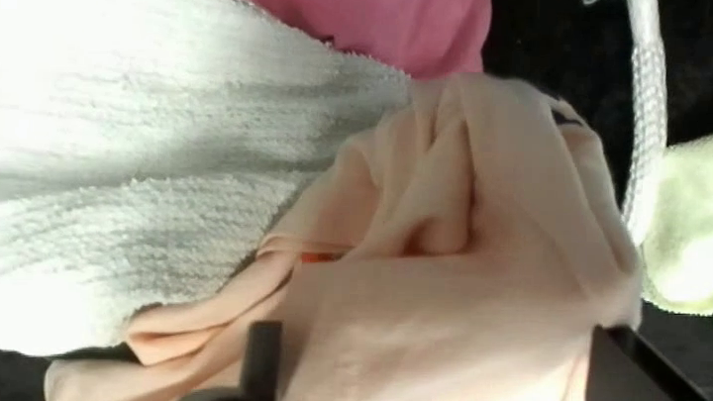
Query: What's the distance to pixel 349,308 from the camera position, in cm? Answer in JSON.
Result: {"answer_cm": 17.5}
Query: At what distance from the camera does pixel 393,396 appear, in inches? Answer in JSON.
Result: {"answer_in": 6.7}
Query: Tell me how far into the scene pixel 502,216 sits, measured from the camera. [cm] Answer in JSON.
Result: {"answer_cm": 18.7}
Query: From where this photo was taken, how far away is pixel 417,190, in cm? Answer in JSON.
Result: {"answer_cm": 19.6}
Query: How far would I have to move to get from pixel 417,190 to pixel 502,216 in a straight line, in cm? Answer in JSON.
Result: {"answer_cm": 2.3}
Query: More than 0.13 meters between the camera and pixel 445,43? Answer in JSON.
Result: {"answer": true}
